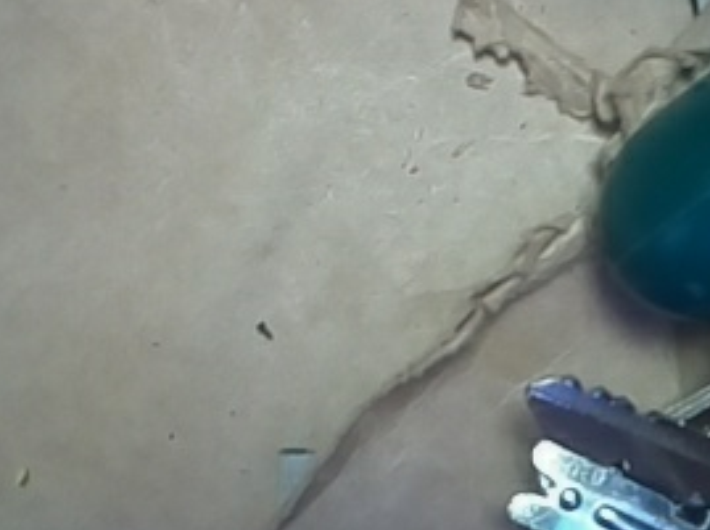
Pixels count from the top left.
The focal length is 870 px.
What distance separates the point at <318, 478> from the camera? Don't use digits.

ten centimetres

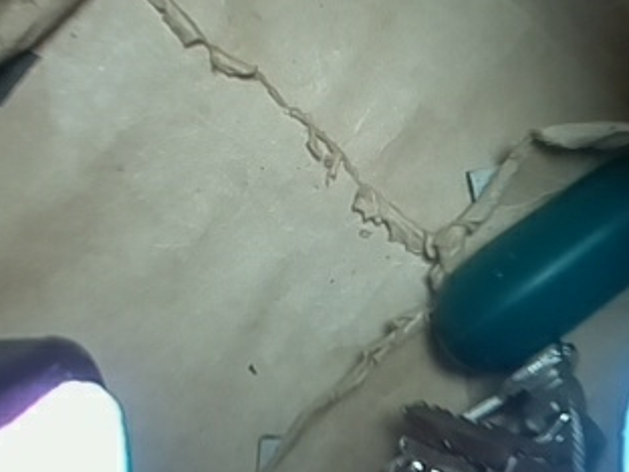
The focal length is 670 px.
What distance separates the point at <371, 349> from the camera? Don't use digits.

fifteen centimetres

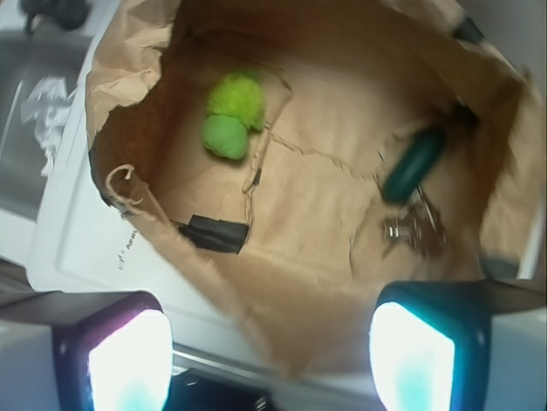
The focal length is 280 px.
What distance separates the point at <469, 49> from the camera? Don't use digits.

thirteen centimetres

